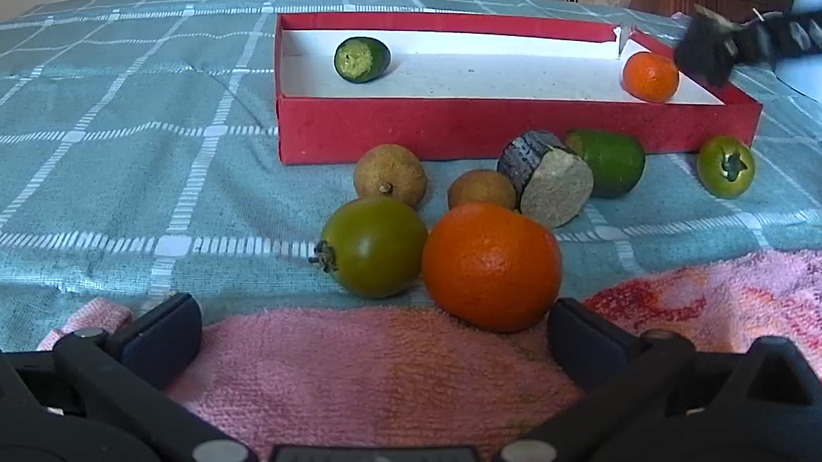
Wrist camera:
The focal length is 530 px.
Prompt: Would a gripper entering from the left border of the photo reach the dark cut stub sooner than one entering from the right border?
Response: No.

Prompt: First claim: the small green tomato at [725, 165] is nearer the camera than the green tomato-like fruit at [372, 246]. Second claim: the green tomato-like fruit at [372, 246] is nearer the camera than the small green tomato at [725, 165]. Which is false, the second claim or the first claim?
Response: The first claim.

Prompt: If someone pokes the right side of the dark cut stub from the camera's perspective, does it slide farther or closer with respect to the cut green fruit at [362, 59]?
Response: Closer.

